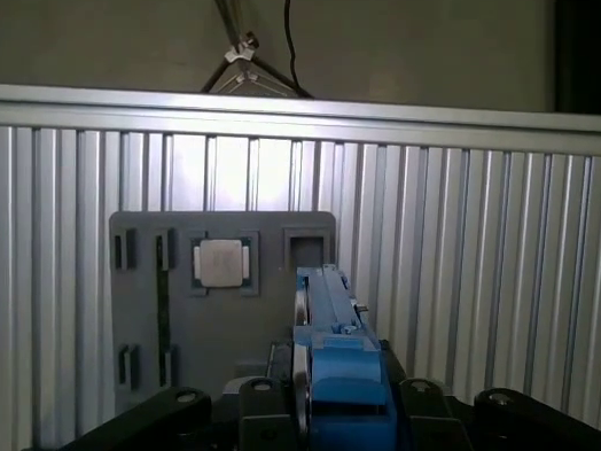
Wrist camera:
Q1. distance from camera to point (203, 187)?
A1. Roughly 41.7 cm

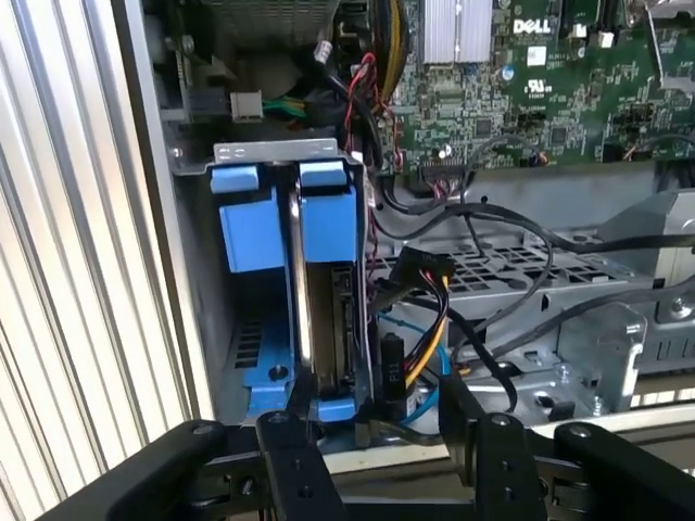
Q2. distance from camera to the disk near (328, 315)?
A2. Roughly 18.4 cm

